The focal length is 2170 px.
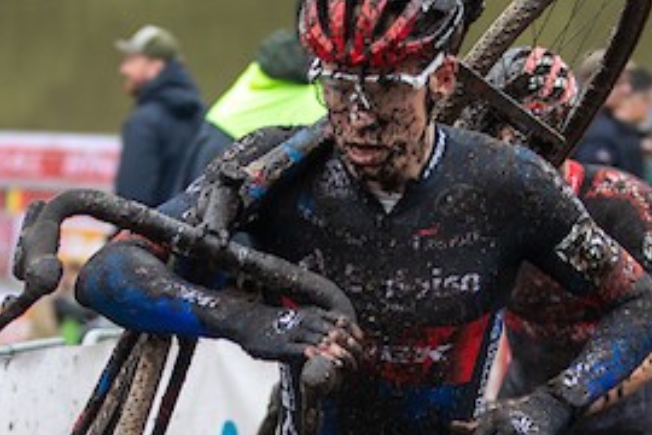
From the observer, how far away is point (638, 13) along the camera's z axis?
5.94 meters

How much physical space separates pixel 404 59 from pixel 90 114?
42477mm

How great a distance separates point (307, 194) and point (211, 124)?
179 inches

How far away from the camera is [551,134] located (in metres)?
5.41

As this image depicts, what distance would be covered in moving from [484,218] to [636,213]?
162 centimetres

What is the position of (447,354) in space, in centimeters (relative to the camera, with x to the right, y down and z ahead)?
(26, 29, 454)

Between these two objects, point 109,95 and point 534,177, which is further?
point 109,95

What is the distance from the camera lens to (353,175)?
4.45m

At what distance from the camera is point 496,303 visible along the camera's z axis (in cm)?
459

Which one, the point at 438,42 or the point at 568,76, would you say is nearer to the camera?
the point at 438,42

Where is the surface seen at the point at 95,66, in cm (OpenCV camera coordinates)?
(-522, -342, 4977)

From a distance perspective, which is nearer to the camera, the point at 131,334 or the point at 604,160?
the point at 131,334

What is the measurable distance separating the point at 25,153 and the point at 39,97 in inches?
974

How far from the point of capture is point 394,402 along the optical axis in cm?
455

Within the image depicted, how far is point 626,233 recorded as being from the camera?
597cm

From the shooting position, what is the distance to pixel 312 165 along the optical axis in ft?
14.8

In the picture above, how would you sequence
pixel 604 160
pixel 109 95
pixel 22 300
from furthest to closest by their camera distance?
1. pixel 109 95
2. pixel 604 160
3. pixel 22 300

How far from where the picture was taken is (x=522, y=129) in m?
5.40

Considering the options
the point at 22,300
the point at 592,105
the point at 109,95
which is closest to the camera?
the point at 22,300

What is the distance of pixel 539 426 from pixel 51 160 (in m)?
19.3

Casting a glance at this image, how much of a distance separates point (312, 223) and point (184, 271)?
29 cm

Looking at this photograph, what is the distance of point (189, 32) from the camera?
50.8 m

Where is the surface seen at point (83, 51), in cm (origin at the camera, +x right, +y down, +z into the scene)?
(-567, -387, 5138)
